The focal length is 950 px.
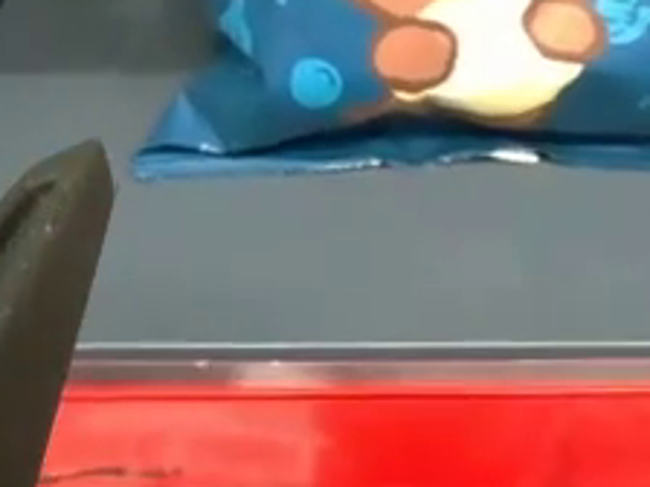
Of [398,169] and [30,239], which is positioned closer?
[30,239]

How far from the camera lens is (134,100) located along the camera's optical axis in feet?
1.10

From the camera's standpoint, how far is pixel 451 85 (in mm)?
271

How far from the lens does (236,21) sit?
277 mm

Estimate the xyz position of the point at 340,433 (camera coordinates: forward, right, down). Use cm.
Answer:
(25.4, 0.5, 4.9)

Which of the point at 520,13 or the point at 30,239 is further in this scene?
the point at 520,13

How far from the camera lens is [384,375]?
0.25 metres

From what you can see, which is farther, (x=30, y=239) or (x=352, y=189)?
(x=352, y=189)

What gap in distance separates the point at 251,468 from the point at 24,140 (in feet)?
0.45

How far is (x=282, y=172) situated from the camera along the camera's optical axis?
305 millimetres

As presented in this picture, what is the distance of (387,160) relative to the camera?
30.5cm

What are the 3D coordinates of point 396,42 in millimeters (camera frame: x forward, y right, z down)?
(264, 21, -57)

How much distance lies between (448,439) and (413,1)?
11.9 cm

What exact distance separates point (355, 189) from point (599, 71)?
0.271 feet

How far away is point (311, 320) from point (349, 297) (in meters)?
0.01

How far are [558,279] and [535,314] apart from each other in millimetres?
15

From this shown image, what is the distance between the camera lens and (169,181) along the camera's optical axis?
305mm

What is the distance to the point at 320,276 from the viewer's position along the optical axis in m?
0.27

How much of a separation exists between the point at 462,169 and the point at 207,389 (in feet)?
0.36

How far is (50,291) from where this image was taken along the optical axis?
0.11 meters

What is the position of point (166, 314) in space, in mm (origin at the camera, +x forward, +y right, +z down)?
(266, -42, 19)
